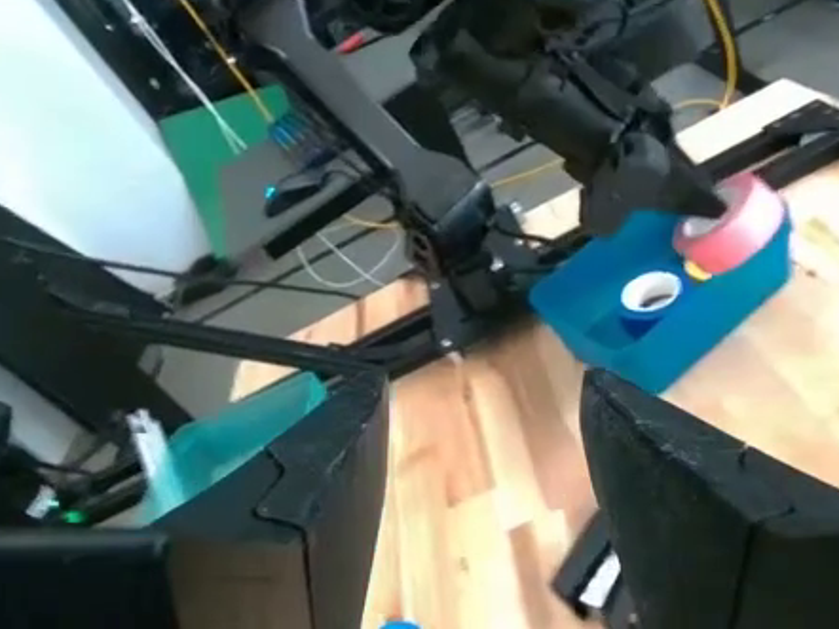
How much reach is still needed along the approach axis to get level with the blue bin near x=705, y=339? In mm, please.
322
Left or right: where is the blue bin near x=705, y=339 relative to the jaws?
right
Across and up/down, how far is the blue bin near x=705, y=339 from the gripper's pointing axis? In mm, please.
right: 191, down: 142
